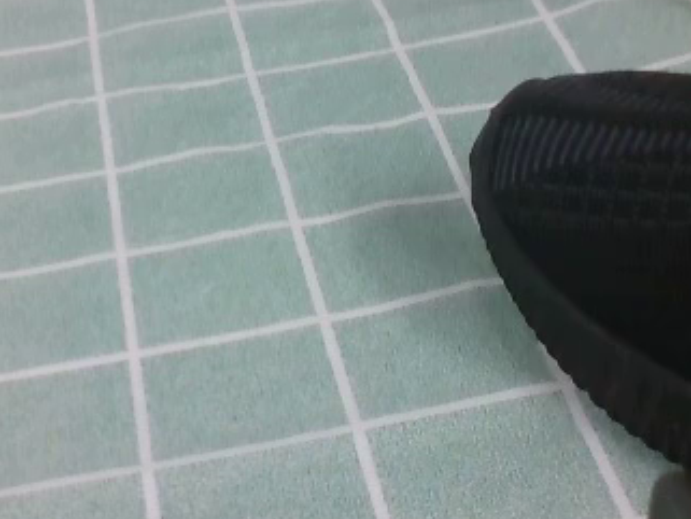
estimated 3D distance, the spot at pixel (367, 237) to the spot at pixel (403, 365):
0.05 m
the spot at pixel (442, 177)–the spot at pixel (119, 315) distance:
0.10 m
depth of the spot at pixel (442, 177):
0.36 m
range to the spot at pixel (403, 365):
0.30 m
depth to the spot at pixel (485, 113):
0.38 m
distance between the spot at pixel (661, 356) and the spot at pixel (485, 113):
0.13 m
